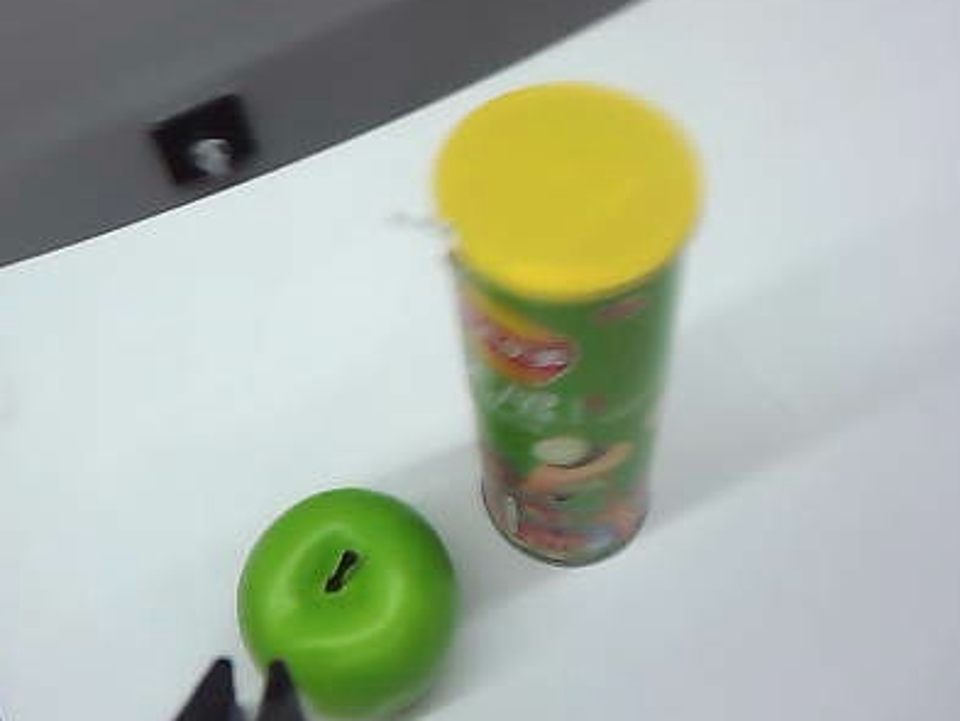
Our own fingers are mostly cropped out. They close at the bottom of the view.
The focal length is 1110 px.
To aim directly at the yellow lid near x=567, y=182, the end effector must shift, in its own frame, down.
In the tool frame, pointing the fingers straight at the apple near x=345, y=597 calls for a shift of 0.5 cm right and 20.5 cm down.
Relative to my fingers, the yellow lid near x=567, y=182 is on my right.
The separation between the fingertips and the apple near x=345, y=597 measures 29.3 cm.
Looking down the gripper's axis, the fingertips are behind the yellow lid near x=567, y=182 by 20.6 cm.
